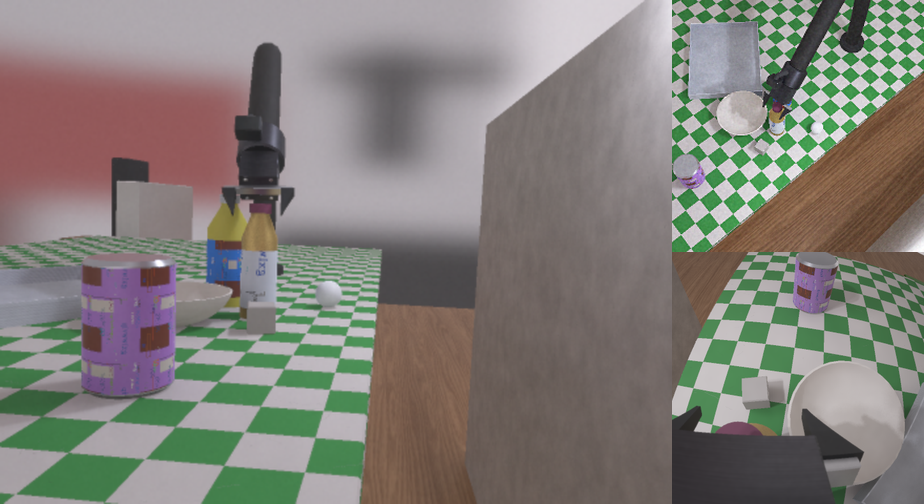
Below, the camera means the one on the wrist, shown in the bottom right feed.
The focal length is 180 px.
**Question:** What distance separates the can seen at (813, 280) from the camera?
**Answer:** 27.0 cm

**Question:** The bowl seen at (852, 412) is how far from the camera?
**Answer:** 25.6 cm

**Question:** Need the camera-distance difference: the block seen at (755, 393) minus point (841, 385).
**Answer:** -4.3 cm

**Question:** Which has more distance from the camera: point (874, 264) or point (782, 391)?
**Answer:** point (874, 264)

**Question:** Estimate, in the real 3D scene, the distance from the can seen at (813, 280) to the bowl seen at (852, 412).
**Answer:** 21.8 cm

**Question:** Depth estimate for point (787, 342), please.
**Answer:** 30.5 cm

